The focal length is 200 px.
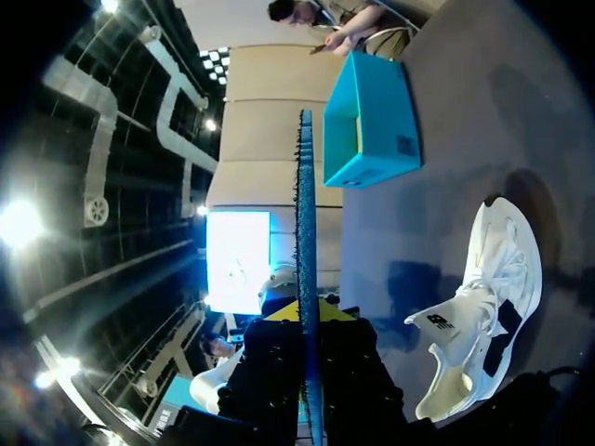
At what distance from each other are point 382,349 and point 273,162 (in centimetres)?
214.5

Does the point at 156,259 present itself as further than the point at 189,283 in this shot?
No

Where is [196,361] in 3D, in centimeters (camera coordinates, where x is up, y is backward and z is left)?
(-467.5, -480.3, 399.5)

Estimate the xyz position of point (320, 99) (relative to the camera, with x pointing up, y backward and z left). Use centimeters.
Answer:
(160.4, -205.8, -12.0)

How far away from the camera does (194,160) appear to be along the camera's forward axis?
16.372ft

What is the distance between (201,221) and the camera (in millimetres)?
5586

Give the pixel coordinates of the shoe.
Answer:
(484, 288)

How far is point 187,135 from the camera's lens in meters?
4.453

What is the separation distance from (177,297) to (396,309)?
6.171 metres

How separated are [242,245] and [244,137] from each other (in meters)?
1.282

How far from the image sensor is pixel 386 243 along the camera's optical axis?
51.5cm

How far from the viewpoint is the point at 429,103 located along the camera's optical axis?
286mm

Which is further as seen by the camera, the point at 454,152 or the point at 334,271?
the point at 334,271

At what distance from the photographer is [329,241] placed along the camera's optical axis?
207.9 cm

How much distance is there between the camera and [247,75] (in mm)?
1790

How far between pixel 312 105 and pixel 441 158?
2283 mm

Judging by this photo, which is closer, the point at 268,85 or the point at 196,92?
the point at 268,85

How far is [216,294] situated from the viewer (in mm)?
1736

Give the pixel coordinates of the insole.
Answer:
(305, 214)
